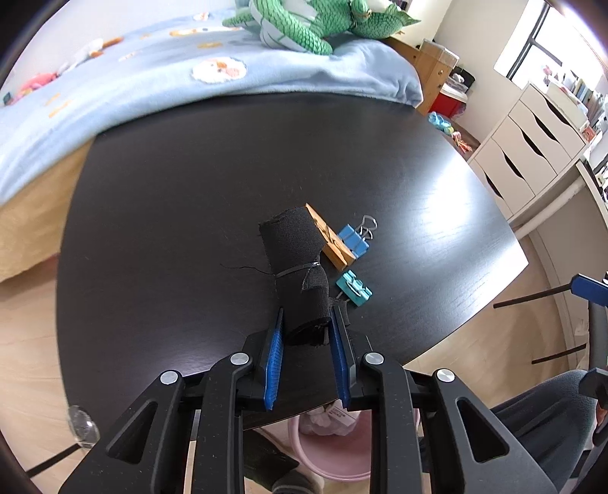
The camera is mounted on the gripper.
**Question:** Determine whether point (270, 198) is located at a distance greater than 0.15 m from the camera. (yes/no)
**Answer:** yes

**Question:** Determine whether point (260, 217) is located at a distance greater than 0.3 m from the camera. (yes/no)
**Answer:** no

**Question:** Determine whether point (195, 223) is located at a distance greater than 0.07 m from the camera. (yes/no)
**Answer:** yes

